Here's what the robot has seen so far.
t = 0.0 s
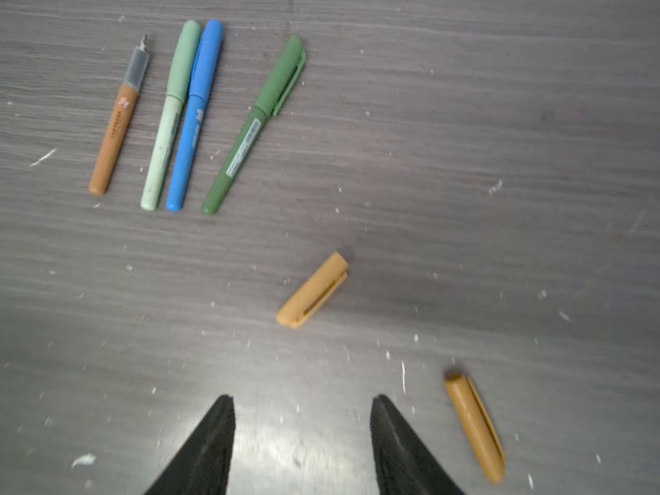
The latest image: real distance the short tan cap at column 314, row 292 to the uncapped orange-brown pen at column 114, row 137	7.3 in
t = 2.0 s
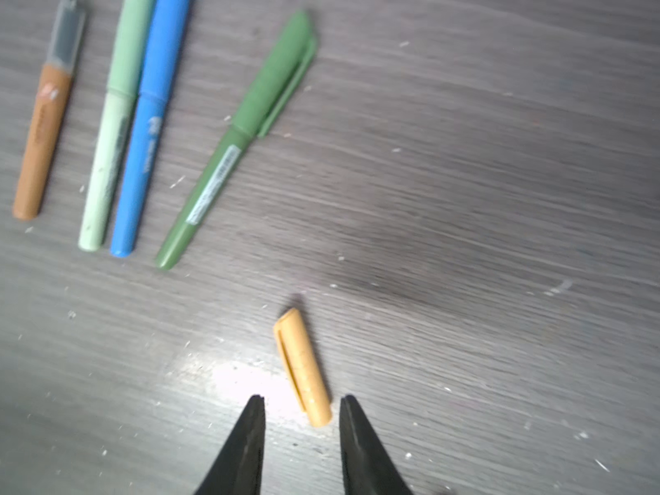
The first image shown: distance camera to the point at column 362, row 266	7.7 in
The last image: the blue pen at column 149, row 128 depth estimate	5.3 in
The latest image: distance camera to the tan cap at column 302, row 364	5.6 in
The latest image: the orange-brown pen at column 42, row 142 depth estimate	5.4 in
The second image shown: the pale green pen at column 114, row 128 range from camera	5.3 in
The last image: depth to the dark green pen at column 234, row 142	5.3 in
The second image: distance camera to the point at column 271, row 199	5.8 in
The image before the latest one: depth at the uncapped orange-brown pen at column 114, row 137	7.7 in
